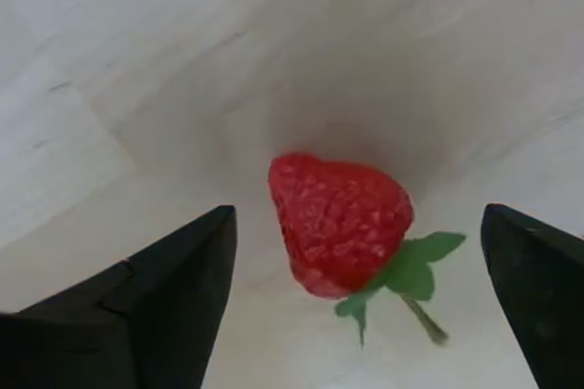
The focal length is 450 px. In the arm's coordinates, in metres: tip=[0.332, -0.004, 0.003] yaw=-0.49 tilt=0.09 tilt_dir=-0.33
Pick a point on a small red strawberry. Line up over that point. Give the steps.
Small red strawberry: pixel (337, 224)
Spot straight below the gripper: (348, 223)
Error right in the image: about -0.005 m
Error up in the image: about 0.007 m
Image right, in the arm's axes = (cos(yaw), sin(yaw)) = (cos(-0.49), sin(-0.49)) = (0.882, -0.471)
Image up, in the arm's axes = (-sin(yaw), cos(yaw)) = (0.471, 0.882)
Move = error right * image right + error up * image up = -0.005 * (0.882, -0.471) + 0.007 * (0.471, 0.882) = (-0.001, 0.009) m
Goal = tip + move = (0.332, -0.004) + (-0.001, 0.009) = (0.331, 0.005) m
Length of the move = sqrt((-0.001)^2 + 0.009^2) = 0.009 m
Lined up to begin with (within 0.02 m)? 0.009 < 0.02, so yes
